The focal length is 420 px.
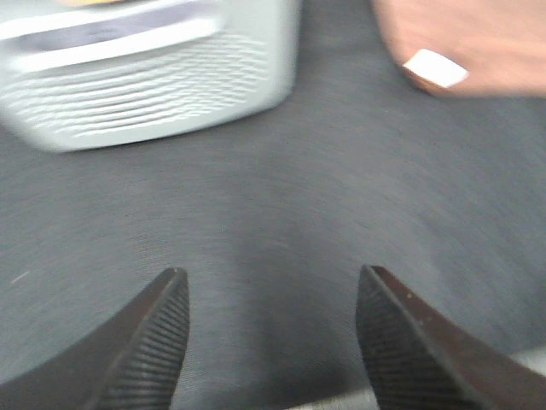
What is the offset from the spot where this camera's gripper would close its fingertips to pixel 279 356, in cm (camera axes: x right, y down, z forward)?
(0.6, 9.1, 18.4)

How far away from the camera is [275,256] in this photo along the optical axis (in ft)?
1.091

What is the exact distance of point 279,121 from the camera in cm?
37.9

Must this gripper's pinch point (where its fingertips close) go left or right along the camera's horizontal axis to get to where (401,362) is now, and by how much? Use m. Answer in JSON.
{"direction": "right", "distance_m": 0.027}

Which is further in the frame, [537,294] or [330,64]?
[330,64]

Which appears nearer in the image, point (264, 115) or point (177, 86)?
point (177, 86)

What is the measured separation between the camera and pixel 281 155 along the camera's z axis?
0.366m

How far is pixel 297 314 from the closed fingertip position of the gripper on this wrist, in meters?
0.206

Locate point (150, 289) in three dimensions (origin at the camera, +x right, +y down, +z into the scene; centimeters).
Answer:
(-2.9, 2.5, 10.1)

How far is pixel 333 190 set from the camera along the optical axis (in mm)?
353

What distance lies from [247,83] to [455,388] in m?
0.290

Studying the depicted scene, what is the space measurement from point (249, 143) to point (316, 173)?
6.5 centimetres

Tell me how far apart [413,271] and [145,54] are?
0.248 meters

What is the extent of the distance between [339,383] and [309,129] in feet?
0.672

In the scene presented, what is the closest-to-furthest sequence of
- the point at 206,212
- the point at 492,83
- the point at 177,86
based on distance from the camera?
1. the point at 177,86
2. the point at 206,212
3. the point at 492,83

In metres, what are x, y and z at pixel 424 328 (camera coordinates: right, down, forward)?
(0.030, 0.028, 0.084)

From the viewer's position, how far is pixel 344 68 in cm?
40.0

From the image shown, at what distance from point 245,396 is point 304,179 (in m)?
0.170

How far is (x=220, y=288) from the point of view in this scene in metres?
0.323

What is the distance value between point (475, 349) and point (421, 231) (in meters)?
0.276

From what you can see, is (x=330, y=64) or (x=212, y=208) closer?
(x=212, y=208)

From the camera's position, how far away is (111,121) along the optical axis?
12.92 inches

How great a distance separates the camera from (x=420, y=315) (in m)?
0.089

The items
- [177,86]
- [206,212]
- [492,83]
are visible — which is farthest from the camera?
[492,83]

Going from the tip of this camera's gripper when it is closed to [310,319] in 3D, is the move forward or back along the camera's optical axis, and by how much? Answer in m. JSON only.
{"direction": "forward", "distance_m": 0.194}

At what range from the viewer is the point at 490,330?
31.1cm

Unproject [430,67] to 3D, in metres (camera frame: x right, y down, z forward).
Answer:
(0.148, -0.110, 0.396)
